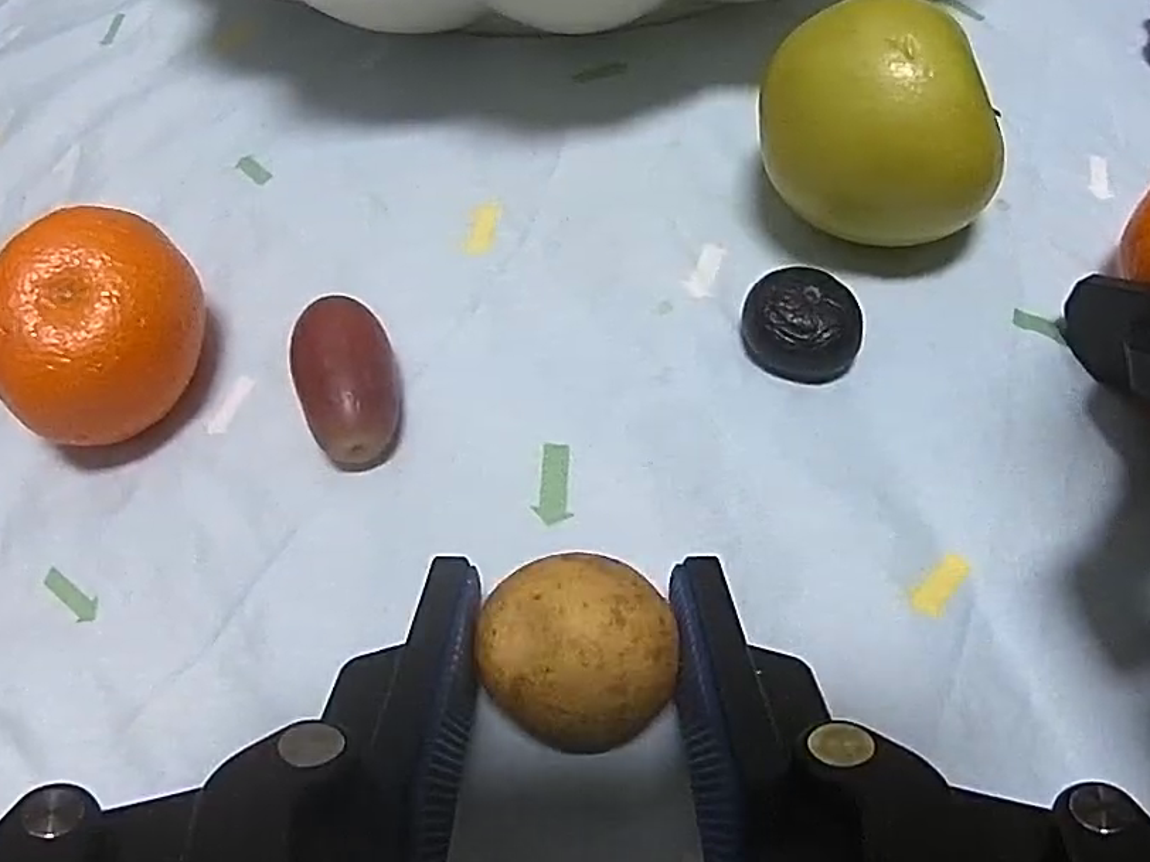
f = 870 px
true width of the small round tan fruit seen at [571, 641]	26 millimeters
